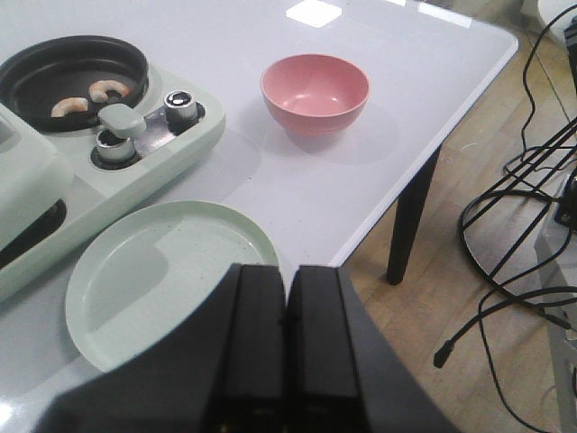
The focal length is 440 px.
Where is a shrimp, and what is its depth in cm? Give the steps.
Location: (103, 86)
Edge pixels: (89, 94), (124, 85)
Size in the image = √((124 - 89)² + (94 - 85)²) = 36 px
Actual size ≈ 4.2 cm
Depth = focal length · actual size / size in the image = 440 · 4.2 / 36 = 51.3 cm
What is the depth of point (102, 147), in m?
0.418
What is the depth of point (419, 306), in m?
1.273
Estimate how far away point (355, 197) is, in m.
0.495
